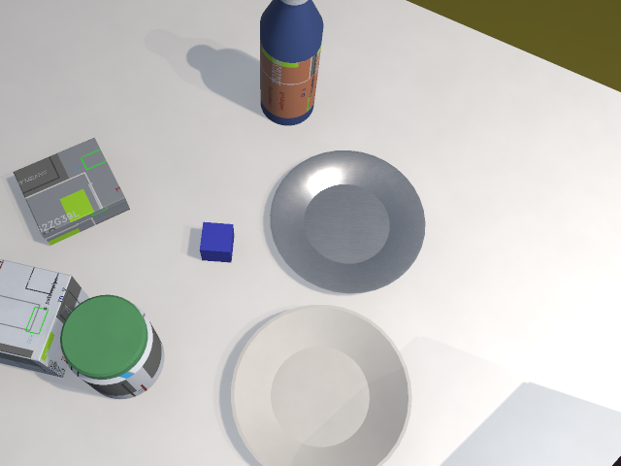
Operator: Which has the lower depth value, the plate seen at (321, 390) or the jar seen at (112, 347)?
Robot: the jar
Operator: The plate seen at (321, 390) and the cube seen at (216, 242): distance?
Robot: 16.6 cm
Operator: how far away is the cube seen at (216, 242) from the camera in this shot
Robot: 63.8 cm
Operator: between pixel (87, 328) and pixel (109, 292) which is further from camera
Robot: pixel (109, 292)
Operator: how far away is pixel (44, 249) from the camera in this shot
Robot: 65.4 cm
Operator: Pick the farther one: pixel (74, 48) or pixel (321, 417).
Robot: pixel (74, 48)
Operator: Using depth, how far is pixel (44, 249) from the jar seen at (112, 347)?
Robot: 17.8 cm
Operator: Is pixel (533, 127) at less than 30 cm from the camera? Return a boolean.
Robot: false
